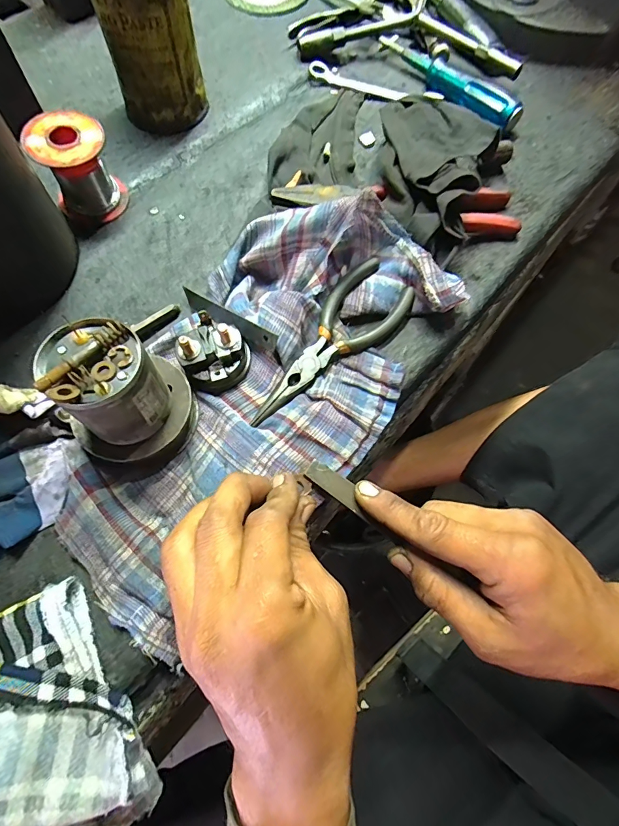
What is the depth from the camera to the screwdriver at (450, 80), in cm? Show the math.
Opposite edges: (380, 37), (518, 121)
Real size across the line of sight ~ 16.1 cm
Apparent size = sqrt((518 - 380)**2 + (121 - 37)**2) = 162 px
Focal length ~ 390 px
Depth = focal length * real size / apparent size = 390 * 16.1 / 162 = 38.8 cm
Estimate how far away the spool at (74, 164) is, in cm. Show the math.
Opposite edges: (42, 112), (112, 221)
Real size across the line of sight ~ 9.9 cm
Apparent size = sqrt((112 - 42)**2 + (221 - 112)**2) = 130 px
Depth = focal length * real size / apparent size = 390 * 9.9 / 130 = 29.7 cm
